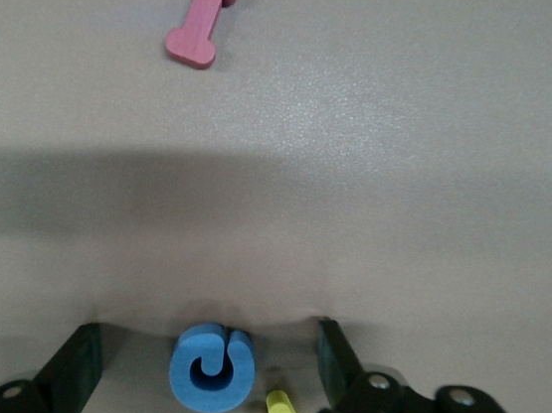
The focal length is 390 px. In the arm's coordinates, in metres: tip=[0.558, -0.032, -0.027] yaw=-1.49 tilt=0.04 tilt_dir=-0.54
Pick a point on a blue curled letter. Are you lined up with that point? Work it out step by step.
Blue curled letter: at (212, 366)
Where the gripper would land: (210, 329)
Error right in the picture ≈ 0.001 m
Error up in the picture ≈ -0.004 m
Picture right, in the arm's axes = (cos(yaw), sin(yaw)) = (cos(-1.49), sin(-1.49)) = (0.081, -0.997)
Picture up, in the arm's axes = (-sin(yaw), cos(yaw)) = (0.997, 0.081)
Move = error right · picture right + error up · picture up = 0.001 · (0.081, -0.997) + (-0.004) · (0.997, 0.081) = (-0.004, -0.001) m
New position = tip + move = (0.558, -0.032) + (-0.004, -0.001) = (0.554, -0.033) m
Length of the move = √((-0.004)² + (-0.001)²) = 0.004 m
Lined up (within 0.02 m)? 0.004 < 0.02, so yes
